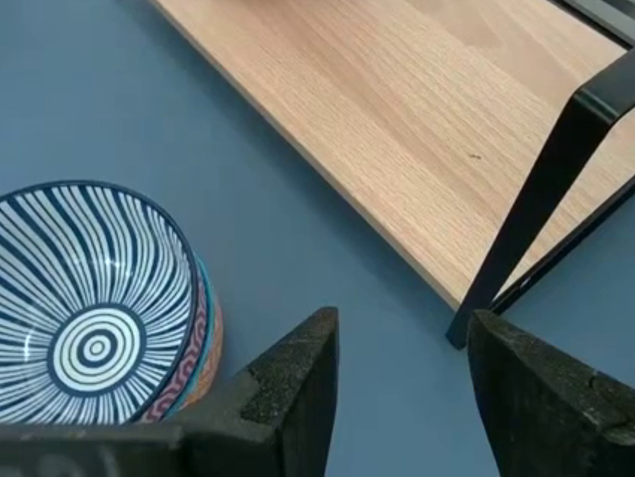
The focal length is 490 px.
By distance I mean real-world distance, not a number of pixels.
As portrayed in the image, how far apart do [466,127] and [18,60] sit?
0.360m

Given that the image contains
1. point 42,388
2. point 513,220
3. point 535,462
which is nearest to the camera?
point 535,462

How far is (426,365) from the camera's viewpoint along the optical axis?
25.3 cm

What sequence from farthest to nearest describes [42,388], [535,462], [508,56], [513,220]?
[508,56] → [42,388] → [513,220] → [535,462]

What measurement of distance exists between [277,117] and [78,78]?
197 mm

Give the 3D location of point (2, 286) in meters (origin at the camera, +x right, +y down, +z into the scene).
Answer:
(-0.141, 0.022, 0.229)

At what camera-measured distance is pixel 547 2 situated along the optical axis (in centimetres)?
31.9

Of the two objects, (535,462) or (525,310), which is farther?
(525,310)

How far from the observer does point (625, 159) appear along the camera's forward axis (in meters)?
0.247

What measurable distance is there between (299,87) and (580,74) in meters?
0.172

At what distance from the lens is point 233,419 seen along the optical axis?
0.061 meters

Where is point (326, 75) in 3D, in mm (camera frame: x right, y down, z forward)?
(6, -101, 303)

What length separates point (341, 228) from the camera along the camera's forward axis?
0.988 ft

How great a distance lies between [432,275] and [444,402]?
6.8 cm

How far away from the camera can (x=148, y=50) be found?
40.0cm

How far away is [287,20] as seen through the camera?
1.084ft

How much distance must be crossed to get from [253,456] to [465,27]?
32.6 centimetres

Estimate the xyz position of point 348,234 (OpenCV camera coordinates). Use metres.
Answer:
(0.020, -0.003, 0.299)

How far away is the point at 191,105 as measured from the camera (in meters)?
0.366

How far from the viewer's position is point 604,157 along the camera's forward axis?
248 mm

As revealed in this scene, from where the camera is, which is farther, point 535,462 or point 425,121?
point 425,121

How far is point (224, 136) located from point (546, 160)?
0.267m
